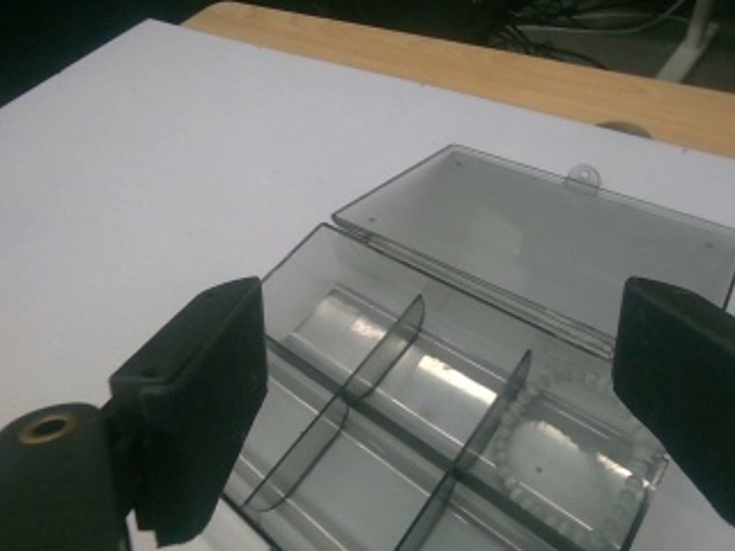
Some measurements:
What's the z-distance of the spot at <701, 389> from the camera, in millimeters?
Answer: 74 mm
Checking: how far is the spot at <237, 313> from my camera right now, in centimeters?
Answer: 8.1 cm
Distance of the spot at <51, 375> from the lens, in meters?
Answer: 0.295 m
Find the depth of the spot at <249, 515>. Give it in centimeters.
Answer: 21.8 cm
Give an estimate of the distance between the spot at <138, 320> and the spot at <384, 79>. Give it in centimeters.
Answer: 27.0 cm
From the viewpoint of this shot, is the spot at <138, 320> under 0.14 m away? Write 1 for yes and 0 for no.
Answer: 0
